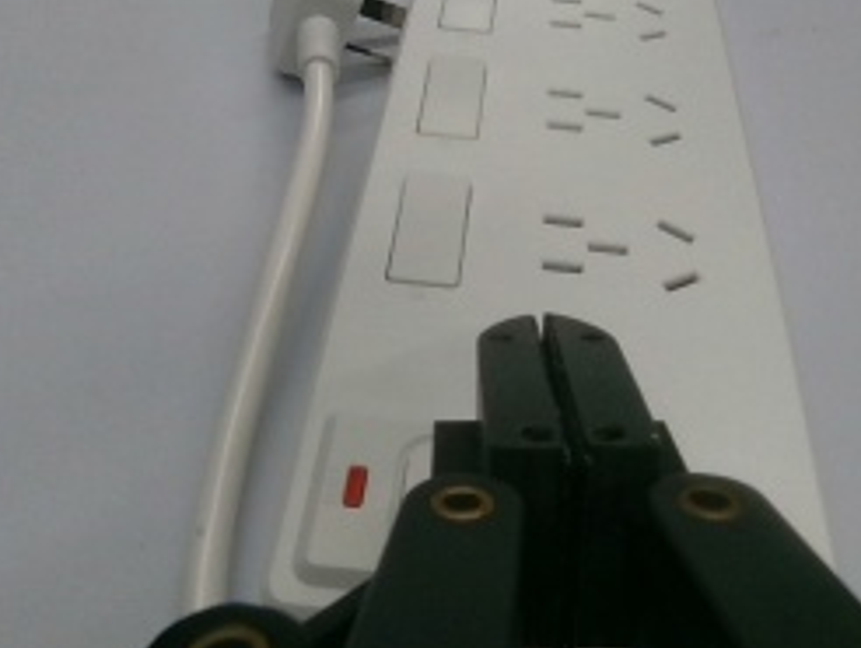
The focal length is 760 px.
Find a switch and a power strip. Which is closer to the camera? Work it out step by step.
Switch: at (453, 71), depth ≈ 18.5 cm
Power strip: at (558, 201), depth ≈ 15.9 cm
Depths: 15.9 < 18.5
Closer: power strip
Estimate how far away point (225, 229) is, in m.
0.183
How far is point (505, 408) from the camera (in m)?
0.084
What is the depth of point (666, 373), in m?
0.134
